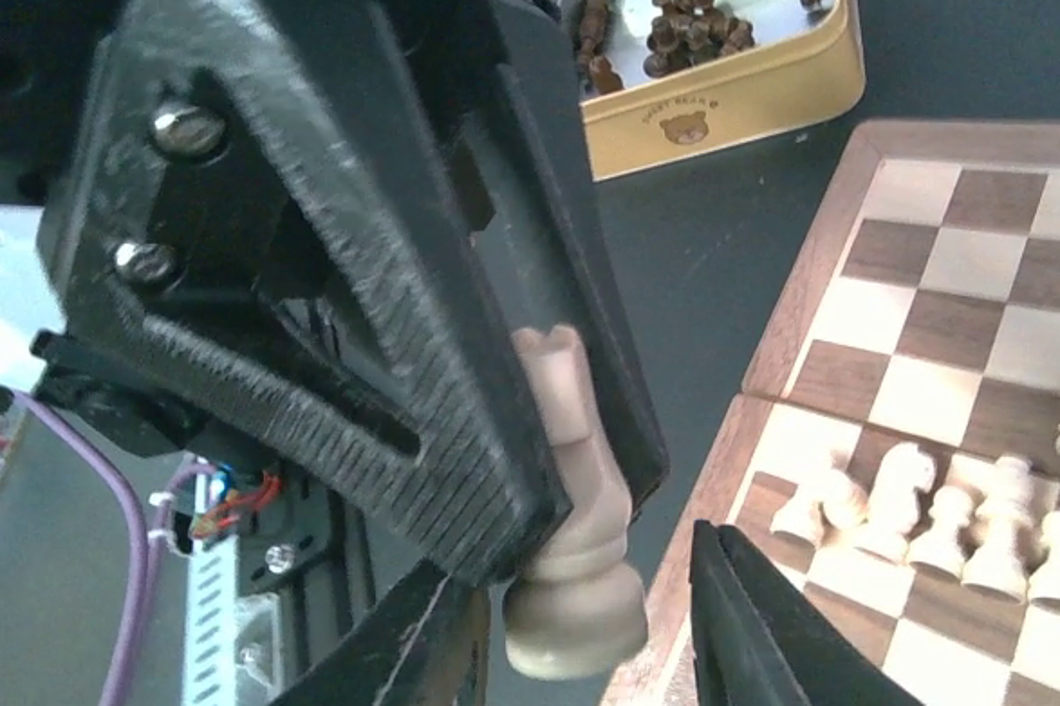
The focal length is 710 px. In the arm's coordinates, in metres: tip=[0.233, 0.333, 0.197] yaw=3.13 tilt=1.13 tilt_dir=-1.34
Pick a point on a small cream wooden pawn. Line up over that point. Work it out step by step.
Small cream wooden pawn: at (575, 605)
Spot straight below the gripper: (591, 563)
Error right in the image ≈ 0.005 m, ignoring height (the point only appears left of the landing spot because of the viewpoint)
Error up in the image ≈ -0.009 m
Image right, in the arm's axes = (cos(yaw), sin(yaw)) = (cos(3.13), sin(3.13)) = (-1.000, 0.012)
Image up, in the arm's axes = (-sin(yaw), cos(yaw)) = (-0.012, -1.000)
Move = error right × image right + error up × image up = 0.005 × (-1.000, 0.012) + (-0.009) × (-0.012, -1.000) = (-0.005, 0.009) m
New position = tip + move = (0.233, 0.333) + (-0.005, 0.009) = (0.228, 0.342) m
Distance to move = √((-0.005)² + 0.009²) = 0.010 m
Lined up before moving (within 0.02 m)? 0.010 < 0.02, so yes
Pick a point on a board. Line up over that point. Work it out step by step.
Board: at (977, 260)
Spot straight below the gripper: (591, 563)
Error right in the image ≈ 0.081 m
Error up in the image ≈ 0.145 m
Image right, in the arm's axes = (cos(yaw), sin(yaw)) = (cos(3.13), sin(3.13)) = (-1.000, 0.012)
Image up, in the arm's axes = (-sin(yaw), cos(yaw)) = (-0.012, -1.000)
Move = error right × image right + error up × image up = 0.081 × (-1.000, 0.012) + 0.145 × (-0.012, -1.000) = (-0.083, -0.144) m
New position = tip + move = (0.233, 0.333) + (-0.083, -0.144) = (0.150, 0.189) m
Distance to move = √((-0.083)² + (-0.144)²) = 0.166 m
Lined up before moving (within 0.02 m)? 0.166 ≥ 0.02, so no
